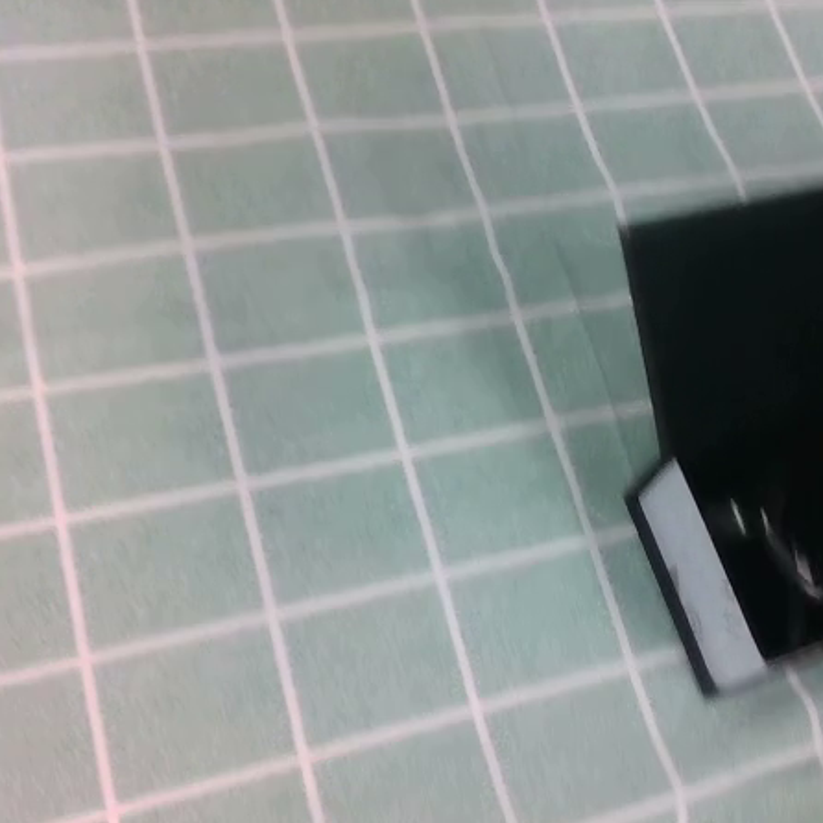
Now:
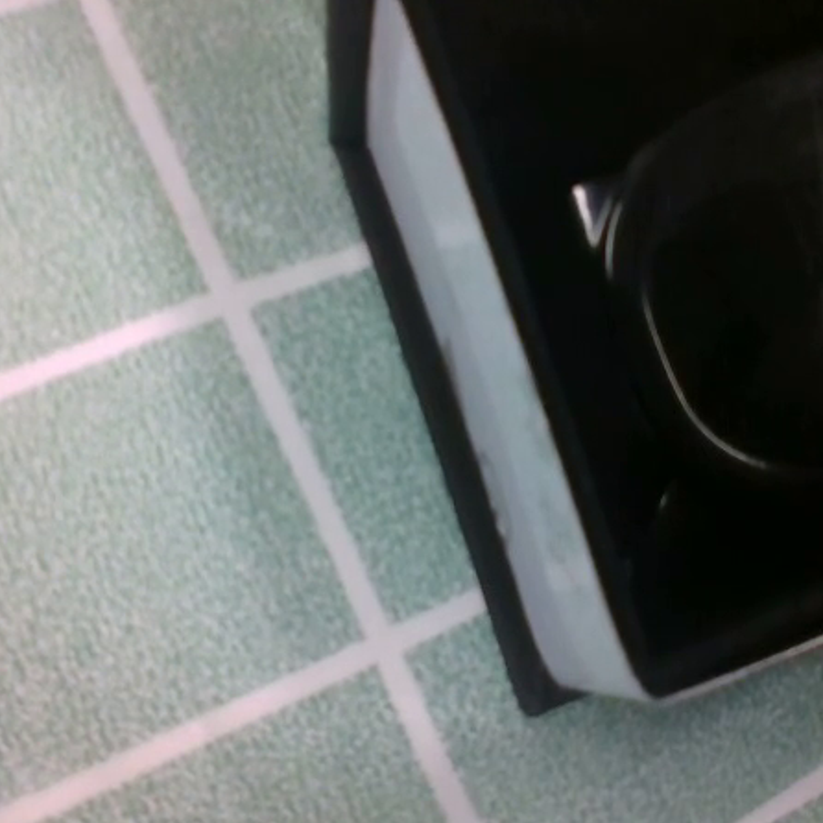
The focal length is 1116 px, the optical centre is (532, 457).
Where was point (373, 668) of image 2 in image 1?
[627, 673]
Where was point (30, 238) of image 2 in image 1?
[530, 509]
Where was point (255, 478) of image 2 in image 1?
[594, 601]
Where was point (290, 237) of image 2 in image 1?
[612, 521]
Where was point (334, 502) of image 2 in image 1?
[619, 614]
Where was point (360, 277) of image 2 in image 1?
[633, 538]
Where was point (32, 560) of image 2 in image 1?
[523, 615]
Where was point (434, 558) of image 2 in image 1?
[650, 639]
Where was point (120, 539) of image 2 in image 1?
[550, 613]
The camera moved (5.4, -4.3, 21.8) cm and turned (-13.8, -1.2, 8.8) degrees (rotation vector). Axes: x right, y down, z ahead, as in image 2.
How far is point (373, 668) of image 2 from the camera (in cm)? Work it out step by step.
Same point in image 1: (627, 673)
Lens distortion: small
Without the rotation = (627, 673) rotated by (13.8, 1.2, -8.8) degrees = (660, 384)
Disparity in x = 660 − 373 = 287 px
Pixels from centre = 660 − 532 = 128 px
Depth = (focal length × move right − pixels from centre × move ahead) ÷ disparity = (1116 × 5.4 − 128 × 21.8) ÷ 287 = (6026.4 − 2790.4) ÷ 287 = 3236 ÷ 287 = 11.3 cm
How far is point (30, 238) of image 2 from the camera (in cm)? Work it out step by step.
Same point in image 1: (530, 509)
Lens distortion: small
Without the rotation = (530, 509) rotated by (13.8, 1.2, -8.8) degrees = (541, 236)
Disparity in x = 541 − 30 = 511 px
Pixels from centre = 541 − 532 = 9 px
Depth = (focal length × move right − pixels from centre × move ahead) ÷ disparity = (1116 × 5.4 − 9 × 21.8) ÷ 511 = (6026.4 − 196.2) ÷ 511 = 5830.2 ÷ 511 = 11.4 cm
